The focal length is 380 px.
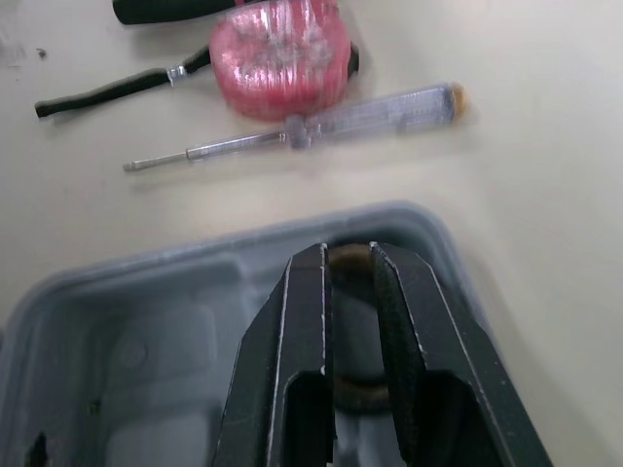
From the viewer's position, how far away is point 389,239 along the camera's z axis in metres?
0.11

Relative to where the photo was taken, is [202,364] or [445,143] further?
[445,143]

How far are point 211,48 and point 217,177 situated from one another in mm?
49

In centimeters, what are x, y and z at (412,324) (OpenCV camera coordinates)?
(1.6, 1.5, 6.2)

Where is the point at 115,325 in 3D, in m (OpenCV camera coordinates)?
(-0.059, 0.028, 0.114)

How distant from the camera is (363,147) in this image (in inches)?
5.86

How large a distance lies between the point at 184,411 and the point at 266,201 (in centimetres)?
7.3

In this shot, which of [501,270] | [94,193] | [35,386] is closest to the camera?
[35,386]

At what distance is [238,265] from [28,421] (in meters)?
0.06

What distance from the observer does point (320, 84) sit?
0.14 m

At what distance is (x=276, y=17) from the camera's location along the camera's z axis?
5.66 inches

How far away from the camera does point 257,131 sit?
15.5 centimetres

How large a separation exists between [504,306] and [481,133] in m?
0.07

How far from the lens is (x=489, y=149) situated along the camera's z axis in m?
0.15

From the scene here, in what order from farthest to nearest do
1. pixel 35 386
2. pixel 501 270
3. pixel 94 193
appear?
1. pixel 94 193
2. pixel 501 270
3. pixel 35 386

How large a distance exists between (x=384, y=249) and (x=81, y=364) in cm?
9.1

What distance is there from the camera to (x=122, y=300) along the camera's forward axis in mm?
112

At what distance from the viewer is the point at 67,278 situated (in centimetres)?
10.6

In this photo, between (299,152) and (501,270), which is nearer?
(501,270)

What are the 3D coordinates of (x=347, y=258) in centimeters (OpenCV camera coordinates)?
(0.9, 0.7, 10.2)

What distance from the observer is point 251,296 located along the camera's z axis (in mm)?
114

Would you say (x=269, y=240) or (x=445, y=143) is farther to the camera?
(x=445, y=143)

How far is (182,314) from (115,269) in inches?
0.91
